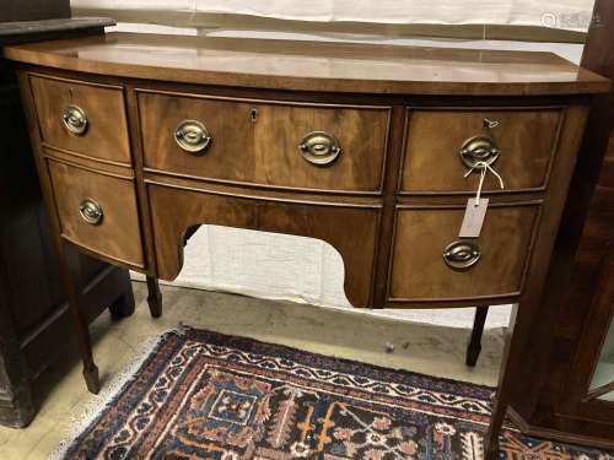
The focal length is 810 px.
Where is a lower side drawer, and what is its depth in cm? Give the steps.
Pixel: (485, 255)
Opposite edges: (391, 265), (531, 242)
Size in the image = sqrt((531 - 391)**2 + (265 - 242)**2) = 142 px
Physical size ~ 26.2 cm
Depth = focal length * physical size / size in the image = 810 * 26.2 / 142 = 149.5 cm
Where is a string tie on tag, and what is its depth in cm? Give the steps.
Pixel: (483, 177)
Opposite edges: (478, 205), (485, 162)
Size in the image = sqrt((485 - 478)**2 + (205 - 162)**2) = 44 px
Physical size ~ 7.5 cm
Depth = focal length * physical size / size in the image = 810 * 7.5 / 44 = 138.1 cm
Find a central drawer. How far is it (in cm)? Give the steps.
Pixel: (264, 142)
Opposite edges: (141, 130), (384, 152)
Size in the image = sqrt((384 - 141)**2 + (152 - 130)**2) = 244 px
Physical size ~ 43.1 cm
Depth = focal length * physical size / size in the image = 810 * 43.1 / 244 = 143.1 cm
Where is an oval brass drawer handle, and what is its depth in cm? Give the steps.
Pixel: (319, 147)
Opposite edges: (299, 145), (340, 151)
Size in the image = sqrt((340 - 299)**2 + (151 - 145)**2) = 41 px
Physical size ~ 7.3 cm
Depth = focal length * physical size / size in the image = 810 * 7.3 / 41 = 144.2 cm
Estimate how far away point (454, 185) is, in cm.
143.2
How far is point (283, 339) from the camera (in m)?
2.265
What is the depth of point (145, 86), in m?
1.446
